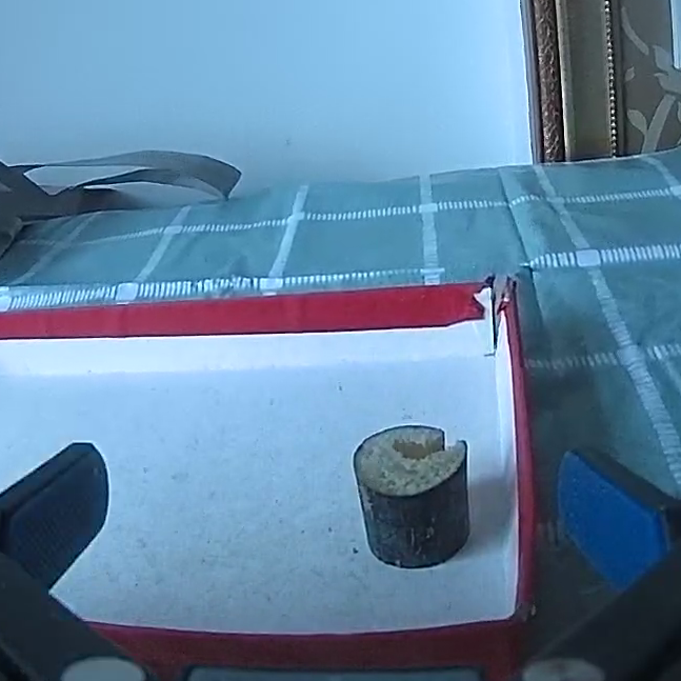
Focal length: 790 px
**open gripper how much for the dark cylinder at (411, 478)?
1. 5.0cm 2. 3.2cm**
2

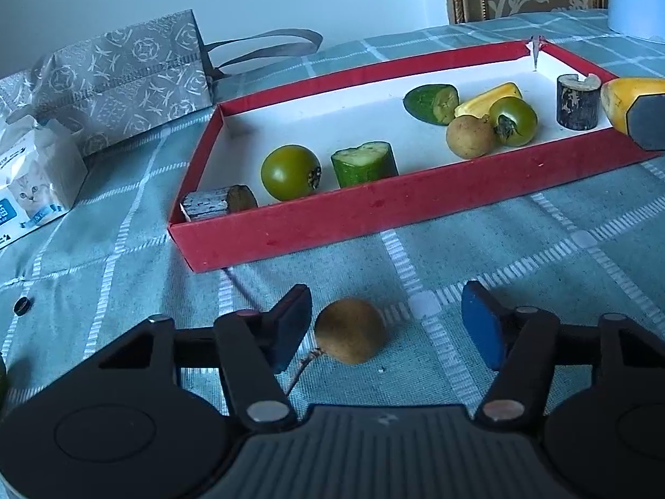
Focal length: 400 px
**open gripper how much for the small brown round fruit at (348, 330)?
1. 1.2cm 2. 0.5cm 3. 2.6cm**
3

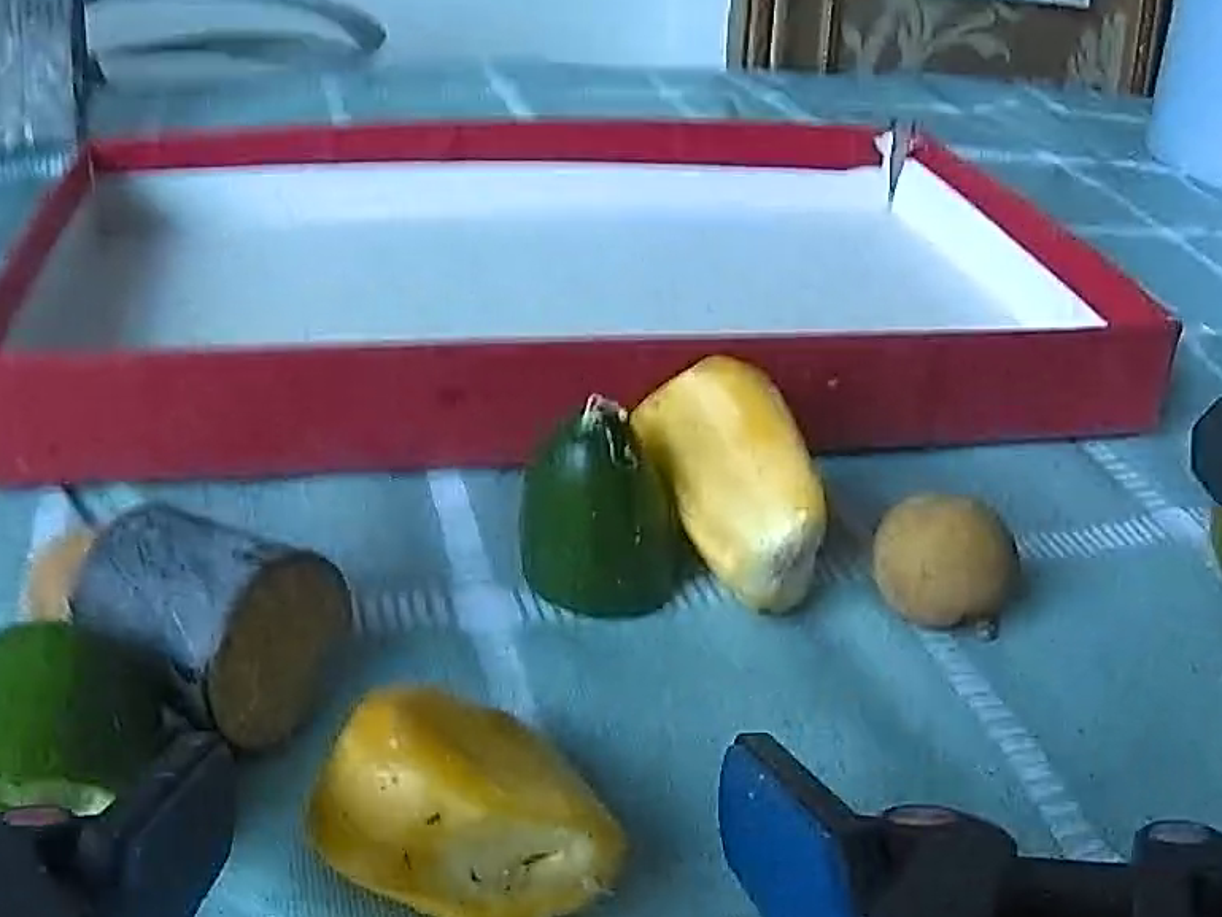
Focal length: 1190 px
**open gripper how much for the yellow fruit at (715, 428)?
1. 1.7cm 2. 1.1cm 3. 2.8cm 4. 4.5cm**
3

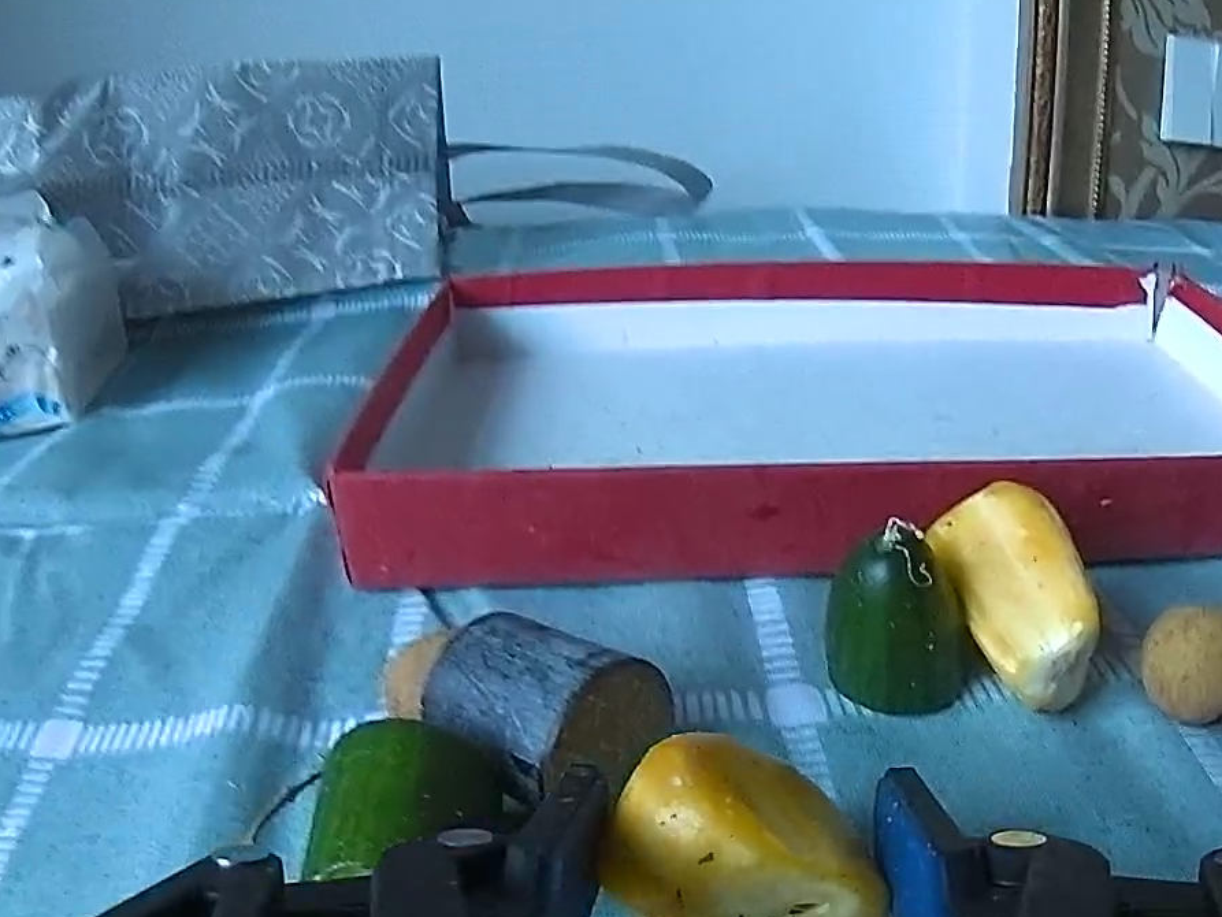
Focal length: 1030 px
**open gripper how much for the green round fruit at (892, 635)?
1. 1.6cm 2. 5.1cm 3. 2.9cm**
3

